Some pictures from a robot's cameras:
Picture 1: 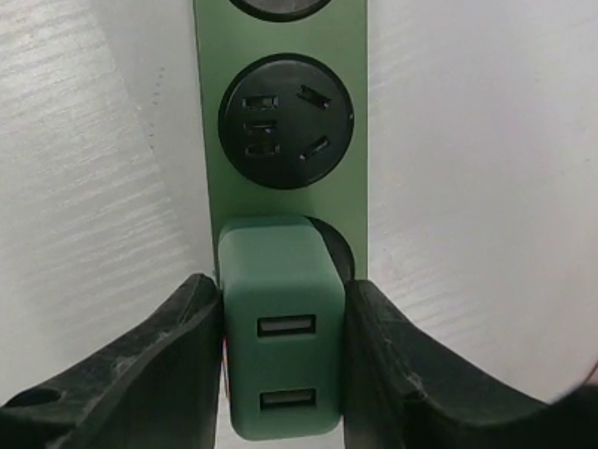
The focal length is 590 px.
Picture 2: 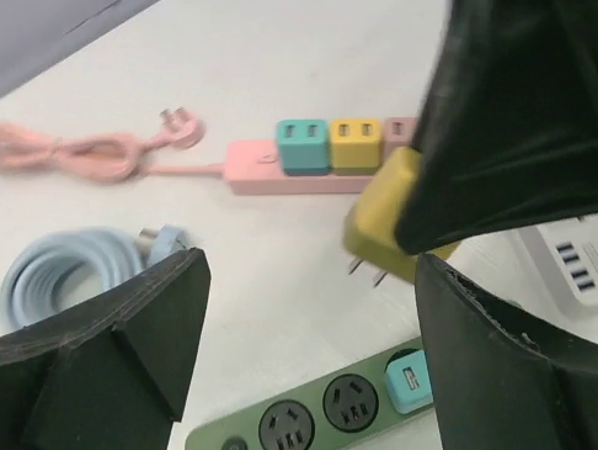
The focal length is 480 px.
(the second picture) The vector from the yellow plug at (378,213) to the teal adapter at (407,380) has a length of 13.3 cm.
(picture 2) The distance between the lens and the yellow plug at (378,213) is 18.6 cm.
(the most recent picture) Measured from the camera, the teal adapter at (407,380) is 27.6 cm away.
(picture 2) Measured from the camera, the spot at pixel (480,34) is 12.7 cm away.
